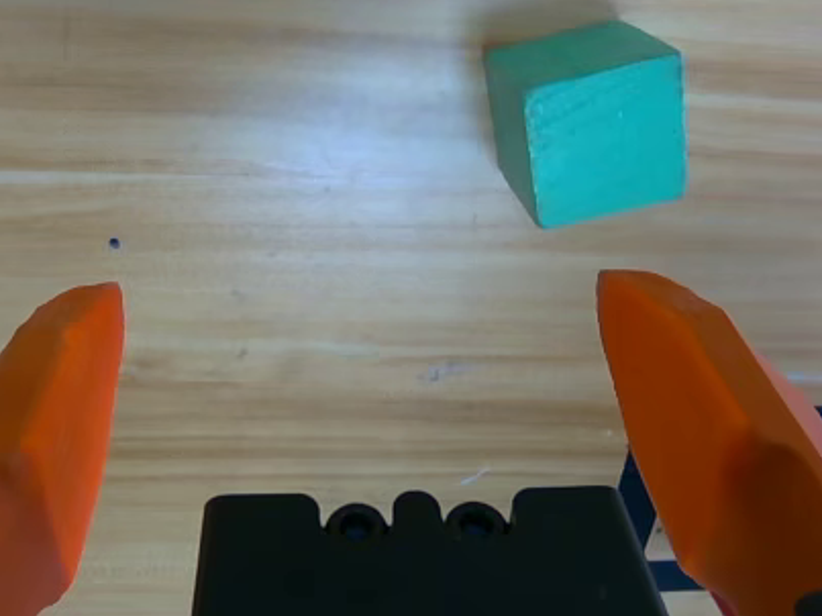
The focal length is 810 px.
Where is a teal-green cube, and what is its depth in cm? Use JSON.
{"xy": [588, 105], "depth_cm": 20.0}
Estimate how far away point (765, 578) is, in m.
0.093
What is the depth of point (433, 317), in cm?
27.5
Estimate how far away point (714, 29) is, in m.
0.233
